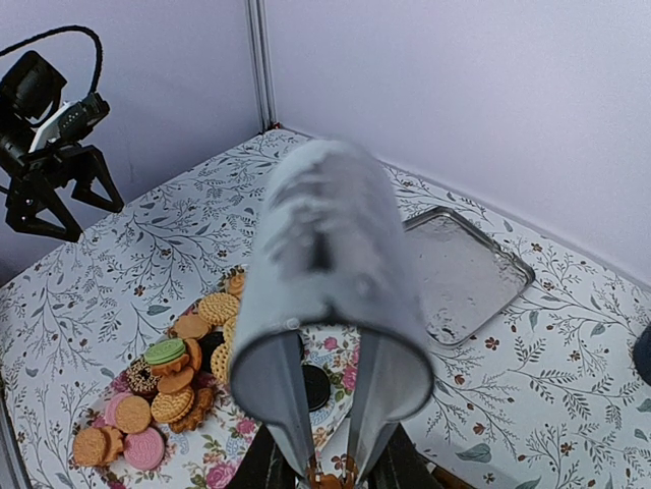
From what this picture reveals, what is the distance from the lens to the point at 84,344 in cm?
34.6

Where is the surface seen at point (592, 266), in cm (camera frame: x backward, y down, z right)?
(-40.4, 3.5, 39.0)

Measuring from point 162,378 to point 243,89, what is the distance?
2.168 ft

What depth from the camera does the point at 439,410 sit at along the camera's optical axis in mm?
288

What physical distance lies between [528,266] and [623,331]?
16.3 centimetres

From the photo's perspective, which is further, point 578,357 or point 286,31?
point 286,31

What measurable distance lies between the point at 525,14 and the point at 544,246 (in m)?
0.331

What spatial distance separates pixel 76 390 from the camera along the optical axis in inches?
11.76

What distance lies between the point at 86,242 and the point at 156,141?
25.8 cm

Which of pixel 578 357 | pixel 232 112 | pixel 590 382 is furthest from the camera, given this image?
pixel 232 112

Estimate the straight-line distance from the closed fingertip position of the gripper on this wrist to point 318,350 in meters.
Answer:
0.256

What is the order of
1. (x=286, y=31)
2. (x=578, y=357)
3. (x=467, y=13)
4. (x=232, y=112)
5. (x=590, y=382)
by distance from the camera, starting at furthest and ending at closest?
(x=232, y=112) > (x=286, y=31) > (x=467, y=13) > (x=578, y=357) > (x=590, y=382)

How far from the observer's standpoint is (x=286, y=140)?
2.369ft

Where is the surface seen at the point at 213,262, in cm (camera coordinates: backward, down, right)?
(-45.1, 2.7, -15.3)

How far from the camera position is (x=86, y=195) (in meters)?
0.344

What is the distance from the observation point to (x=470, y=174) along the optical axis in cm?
53.9

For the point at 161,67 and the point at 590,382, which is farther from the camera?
the point at 161,67

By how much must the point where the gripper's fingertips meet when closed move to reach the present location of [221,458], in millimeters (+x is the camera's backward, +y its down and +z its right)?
(-163, 139, -95)

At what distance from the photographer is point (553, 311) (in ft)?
1.175

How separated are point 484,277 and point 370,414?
1.281 feet

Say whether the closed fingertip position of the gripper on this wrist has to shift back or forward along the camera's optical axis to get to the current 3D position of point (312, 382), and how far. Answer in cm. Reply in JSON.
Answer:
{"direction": "forward", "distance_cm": 20.8}

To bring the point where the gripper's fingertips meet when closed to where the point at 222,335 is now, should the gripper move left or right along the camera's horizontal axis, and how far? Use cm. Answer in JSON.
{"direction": "left", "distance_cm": 11.0}

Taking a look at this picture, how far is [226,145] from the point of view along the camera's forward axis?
77.5 cm

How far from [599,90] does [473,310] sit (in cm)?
33.7

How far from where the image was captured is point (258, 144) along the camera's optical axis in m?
0.717

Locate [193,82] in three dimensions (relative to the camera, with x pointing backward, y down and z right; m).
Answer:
(-0.638, -0.336, -0.279)

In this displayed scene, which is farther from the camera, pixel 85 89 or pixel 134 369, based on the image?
pixel 85 89
